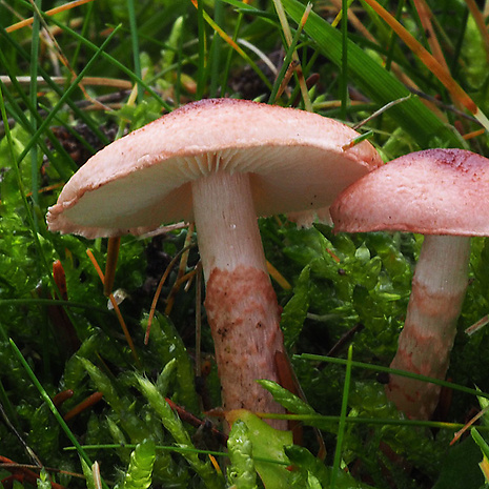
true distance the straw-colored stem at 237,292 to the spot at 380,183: 2.7 centimeters
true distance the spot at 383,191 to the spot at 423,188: 0.5 centimeters
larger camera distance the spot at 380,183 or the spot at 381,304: The spot at 381,304
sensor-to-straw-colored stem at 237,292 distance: 12.6 centimeters
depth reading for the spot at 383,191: 11.0 centimeters
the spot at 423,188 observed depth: 10.9 centimeters
